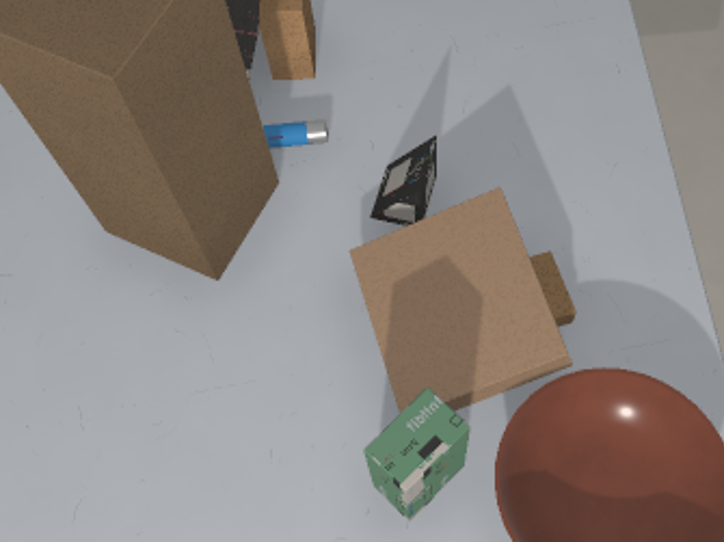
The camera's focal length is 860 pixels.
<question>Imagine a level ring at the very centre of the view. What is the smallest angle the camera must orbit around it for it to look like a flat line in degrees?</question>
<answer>About 64°</answer>
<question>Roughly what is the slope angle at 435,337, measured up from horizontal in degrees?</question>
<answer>About 16°</answer>
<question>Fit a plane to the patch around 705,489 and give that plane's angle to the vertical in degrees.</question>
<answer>About 39°</answer>
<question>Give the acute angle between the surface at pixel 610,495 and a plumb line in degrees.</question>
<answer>About 90°</answer>
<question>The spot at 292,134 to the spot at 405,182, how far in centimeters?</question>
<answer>About 10.6 centimetres</answer>
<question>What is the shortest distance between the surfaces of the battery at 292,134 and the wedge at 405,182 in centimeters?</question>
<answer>About 5.1 centimetres</answer>
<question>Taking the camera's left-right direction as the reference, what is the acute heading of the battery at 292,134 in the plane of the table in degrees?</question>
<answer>About 5°</answer>
